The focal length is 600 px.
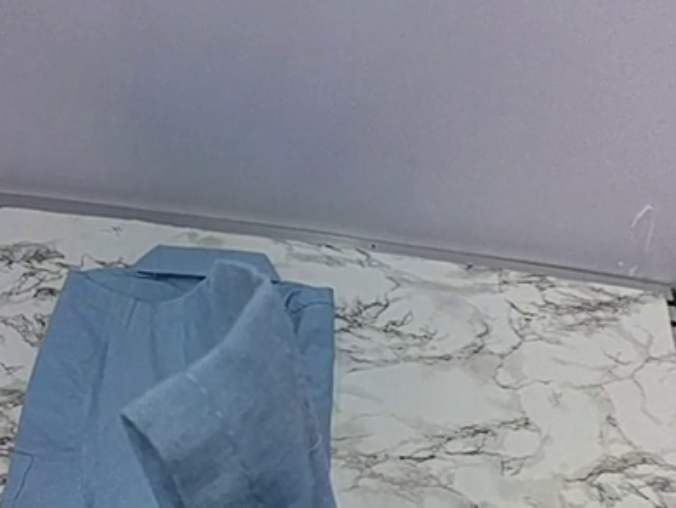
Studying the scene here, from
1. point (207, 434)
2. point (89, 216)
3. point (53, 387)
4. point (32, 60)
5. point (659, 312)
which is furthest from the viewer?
point (89, 216)

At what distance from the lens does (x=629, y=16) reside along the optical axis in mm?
431

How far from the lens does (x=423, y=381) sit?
532mm

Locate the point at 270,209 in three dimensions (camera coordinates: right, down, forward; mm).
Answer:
(-74, -48, 649)

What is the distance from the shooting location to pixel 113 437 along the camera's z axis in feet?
1.533

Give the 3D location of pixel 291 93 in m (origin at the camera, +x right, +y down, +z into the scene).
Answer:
(-0.041, -0.147, 0.536)

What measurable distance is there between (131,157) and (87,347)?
0.707 feet

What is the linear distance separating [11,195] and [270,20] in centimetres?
41.9

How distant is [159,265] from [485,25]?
38.8cm

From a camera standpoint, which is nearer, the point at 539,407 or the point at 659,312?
the point at 539,407

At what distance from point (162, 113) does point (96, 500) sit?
371mm

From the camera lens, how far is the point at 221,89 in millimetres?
542

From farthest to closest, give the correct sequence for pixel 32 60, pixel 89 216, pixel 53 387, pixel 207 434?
1. pixel 89 216
2. pixel 32 60
3. pixel 53 387
4. pixel 207 434

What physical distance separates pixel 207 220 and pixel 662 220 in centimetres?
50.0

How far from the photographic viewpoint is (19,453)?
1.469 ft

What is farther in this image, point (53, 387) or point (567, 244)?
point (567, 244)

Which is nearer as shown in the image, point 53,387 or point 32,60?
point 53,387

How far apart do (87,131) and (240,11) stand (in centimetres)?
23.4

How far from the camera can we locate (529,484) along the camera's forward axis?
467mm

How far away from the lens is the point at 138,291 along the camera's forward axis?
570mm

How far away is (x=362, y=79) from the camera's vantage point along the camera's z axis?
51.7cm

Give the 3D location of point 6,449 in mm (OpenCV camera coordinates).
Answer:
(-290, 175, 453)

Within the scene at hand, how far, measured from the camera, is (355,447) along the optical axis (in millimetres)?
485
